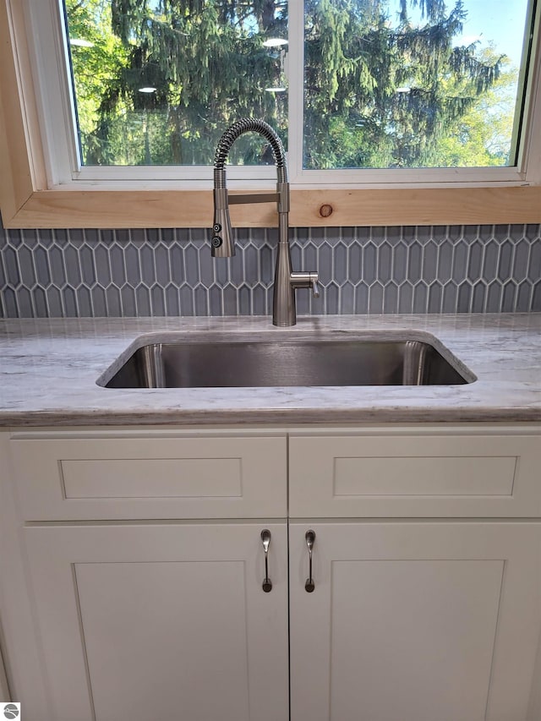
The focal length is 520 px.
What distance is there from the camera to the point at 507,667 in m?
1.02

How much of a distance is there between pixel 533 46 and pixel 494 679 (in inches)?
58.0

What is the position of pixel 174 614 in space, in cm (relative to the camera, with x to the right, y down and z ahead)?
(-18, 49, 100)

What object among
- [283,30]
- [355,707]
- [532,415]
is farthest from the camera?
[283,30]

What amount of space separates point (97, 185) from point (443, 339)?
1003mm

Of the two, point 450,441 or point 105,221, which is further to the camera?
point 105,221

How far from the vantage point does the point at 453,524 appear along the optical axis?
0.94 metres

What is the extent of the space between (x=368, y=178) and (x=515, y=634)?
3.70 ft

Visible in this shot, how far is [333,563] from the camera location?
0.97 metres

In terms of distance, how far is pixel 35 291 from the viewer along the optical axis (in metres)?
1.45

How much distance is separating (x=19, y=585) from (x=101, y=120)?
3.76 ft

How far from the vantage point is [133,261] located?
144 centimetres

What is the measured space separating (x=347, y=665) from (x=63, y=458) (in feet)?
2.24

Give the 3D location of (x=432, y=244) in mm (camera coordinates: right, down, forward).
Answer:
(443, -317, 1419)

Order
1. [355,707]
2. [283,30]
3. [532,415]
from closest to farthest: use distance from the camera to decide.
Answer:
[532,415]
[355,707]
[283,30]

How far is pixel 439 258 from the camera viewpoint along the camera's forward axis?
1.43 m

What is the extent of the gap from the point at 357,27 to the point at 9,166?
3.14ft

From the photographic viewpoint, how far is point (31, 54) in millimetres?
1312

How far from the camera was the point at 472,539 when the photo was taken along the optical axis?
948 mm

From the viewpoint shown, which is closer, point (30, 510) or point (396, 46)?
point (30, 510)

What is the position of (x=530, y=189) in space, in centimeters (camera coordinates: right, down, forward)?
(68, -44, 135)

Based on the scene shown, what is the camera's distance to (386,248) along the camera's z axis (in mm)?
1426

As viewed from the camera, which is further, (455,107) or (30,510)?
(455,107)
